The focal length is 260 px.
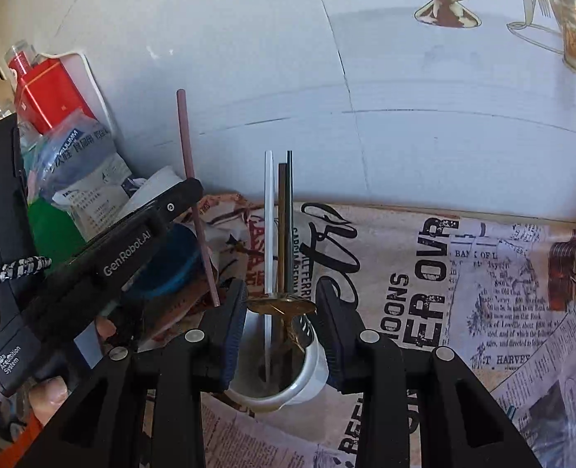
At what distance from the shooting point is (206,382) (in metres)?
0.067

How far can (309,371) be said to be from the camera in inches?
6.62

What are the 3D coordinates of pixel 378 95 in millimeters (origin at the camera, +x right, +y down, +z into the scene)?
(83, -123, 194)

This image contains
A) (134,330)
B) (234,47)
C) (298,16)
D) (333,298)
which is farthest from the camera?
(134,330)

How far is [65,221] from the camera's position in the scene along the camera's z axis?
11.67 inches

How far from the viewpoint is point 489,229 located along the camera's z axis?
217 mm

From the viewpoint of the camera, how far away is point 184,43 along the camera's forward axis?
19.7 centimetres

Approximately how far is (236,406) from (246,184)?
29.4 centimetres

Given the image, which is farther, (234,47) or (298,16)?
(234,47)

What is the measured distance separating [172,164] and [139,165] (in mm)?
101

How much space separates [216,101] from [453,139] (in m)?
0.257

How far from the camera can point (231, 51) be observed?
199 mm

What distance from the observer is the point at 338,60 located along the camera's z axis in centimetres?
18.0

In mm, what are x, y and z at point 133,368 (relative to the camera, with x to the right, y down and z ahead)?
(-49, 44, 63)

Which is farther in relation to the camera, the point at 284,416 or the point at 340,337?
the point at 284,416

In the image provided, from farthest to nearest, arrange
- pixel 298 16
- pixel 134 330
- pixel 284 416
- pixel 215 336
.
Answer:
pixel 134 330
pixel 284 416
pixel 298 16
pixel 215 336

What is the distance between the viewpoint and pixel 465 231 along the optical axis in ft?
0.759

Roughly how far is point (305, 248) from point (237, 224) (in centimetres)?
10.6

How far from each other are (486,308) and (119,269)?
1.075ft

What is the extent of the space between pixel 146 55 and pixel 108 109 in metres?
0.158

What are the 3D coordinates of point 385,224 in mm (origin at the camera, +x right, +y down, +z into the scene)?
(112, -11, 277)

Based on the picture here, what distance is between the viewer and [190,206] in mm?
168

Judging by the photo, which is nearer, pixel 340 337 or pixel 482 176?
pixel 340 337
